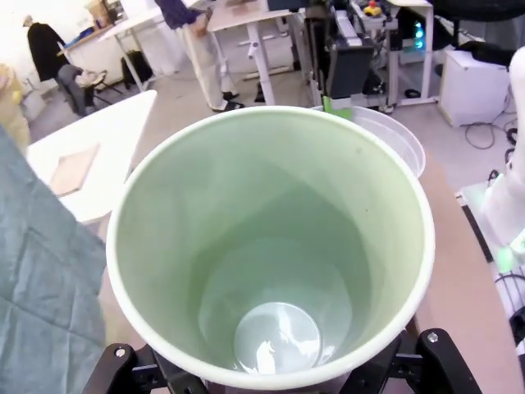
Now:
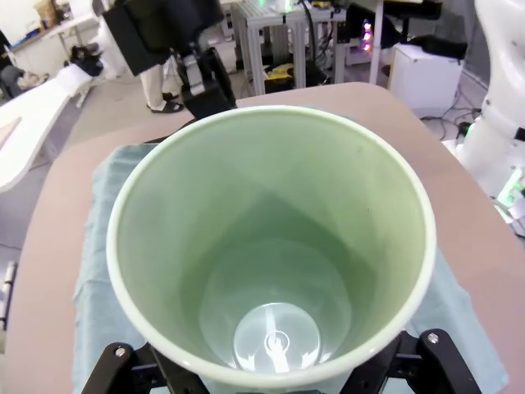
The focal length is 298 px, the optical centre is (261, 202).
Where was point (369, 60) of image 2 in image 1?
[422, 60]
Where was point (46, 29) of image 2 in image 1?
[100, 28]
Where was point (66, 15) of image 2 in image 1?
[119, 14]
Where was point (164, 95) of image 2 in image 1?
[224, 94]
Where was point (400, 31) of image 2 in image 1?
[451, 32]
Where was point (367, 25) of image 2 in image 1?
[418, 25]
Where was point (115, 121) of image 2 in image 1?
[177, 119]
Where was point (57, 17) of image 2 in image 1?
[110, 17]
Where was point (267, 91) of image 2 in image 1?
[323, 95]
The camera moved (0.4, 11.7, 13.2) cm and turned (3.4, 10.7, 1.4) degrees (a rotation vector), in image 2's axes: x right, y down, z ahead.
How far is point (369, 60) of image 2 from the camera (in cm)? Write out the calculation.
Same point in image 1: (422, 60)
Lens distortion: too large to triangulate
Estimated depth ~ 257.2 cm
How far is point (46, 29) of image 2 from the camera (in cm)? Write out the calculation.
Same point in image 1: (100, 28)
Lens distortion: too large to triangulate
Estimated depth ~ 242.4 cm
